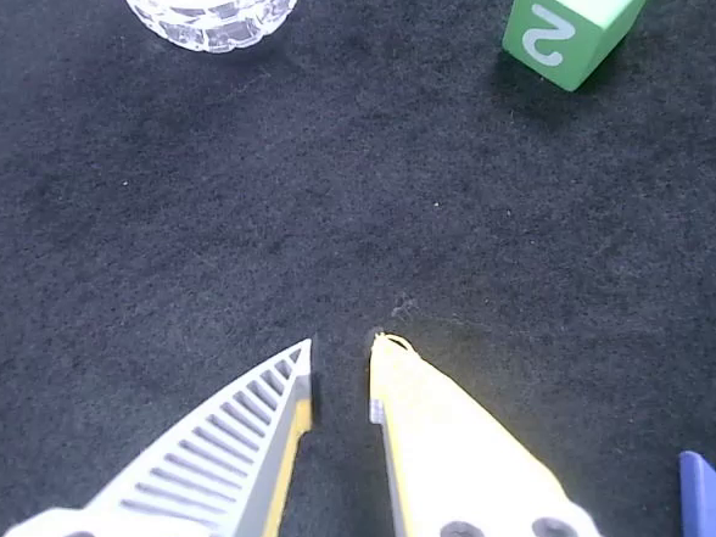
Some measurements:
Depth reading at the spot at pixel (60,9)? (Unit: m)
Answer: 0.18 meters
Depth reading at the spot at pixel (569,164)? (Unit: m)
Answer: 0.16 meters
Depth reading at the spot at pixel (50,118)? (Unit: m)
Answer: 0.17 meters
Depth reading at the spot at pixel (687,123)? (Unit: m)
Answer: 0.16 meters
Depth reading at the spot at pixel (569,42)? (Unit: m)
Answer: 0.15 meters
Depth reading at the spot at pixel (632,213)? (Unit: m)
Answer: 0.16 meters
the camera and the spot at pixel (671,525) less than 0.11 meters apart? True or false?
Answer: False
